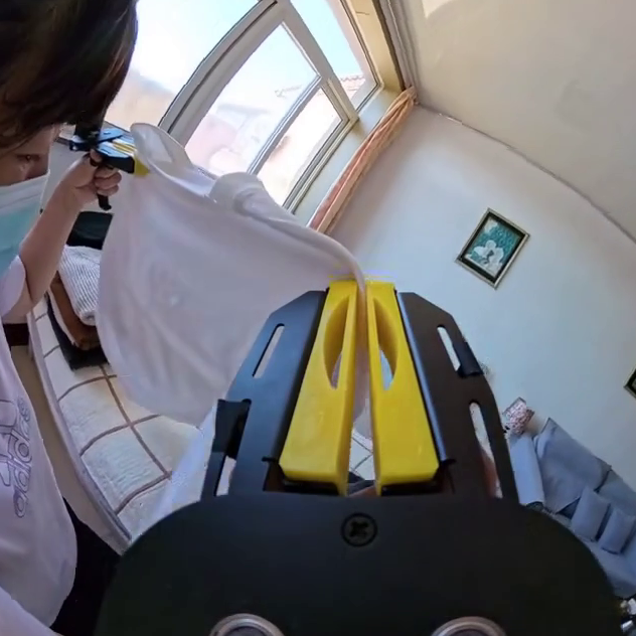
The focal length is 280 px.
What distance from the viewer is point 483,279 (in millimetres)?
2163

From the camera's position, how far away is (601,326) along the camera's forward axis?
166.0cm

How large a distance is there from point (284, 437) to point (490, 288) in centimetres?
256.3

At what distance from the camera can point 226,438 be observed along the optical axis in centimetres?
6.9

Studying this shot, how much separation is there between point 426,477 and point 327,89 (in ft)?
9.040

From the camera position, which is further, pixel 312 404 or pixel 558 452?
pixel 558 452

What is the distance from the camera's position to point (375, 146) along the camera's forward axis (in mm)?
2335

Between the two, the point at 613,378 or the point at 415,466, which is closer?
the point at 415,466

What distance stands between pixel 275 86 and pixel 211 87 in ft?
1.740

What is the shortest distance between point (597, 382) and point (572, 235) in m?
1.369

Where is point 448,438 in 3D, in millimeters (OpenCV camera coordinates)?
(31, 30, 61)

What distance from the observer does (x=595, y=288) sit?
169.5 cm

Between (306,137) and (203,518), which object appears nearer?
(203,518)

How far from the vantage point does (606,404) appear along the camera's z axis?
1583 millimetres

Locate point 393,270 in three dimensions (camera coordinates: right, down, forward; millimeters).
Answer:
(688, -440, 2495)

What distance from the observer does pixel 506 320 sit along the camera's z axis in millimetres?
2065

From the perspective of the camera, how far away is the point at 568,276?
1.821 m

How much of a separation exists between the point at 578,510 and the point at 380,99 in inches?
169.85

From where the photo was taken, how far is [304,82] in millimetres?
1757

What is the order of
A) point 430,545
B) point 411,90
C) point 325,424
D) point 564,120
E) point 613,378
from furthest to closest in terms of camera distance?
point 411,90
point 613,378
point 564,120
point 325,424
point 430,545

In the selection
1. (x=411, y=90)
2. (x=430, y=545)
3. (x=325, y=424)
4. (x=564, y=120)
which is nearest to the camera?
(x=430, y=545)

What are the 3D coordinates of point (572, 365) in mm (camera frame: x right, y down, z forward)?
(2177, 422, 1777)

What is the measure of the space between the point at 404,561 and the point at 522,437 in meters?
2.589
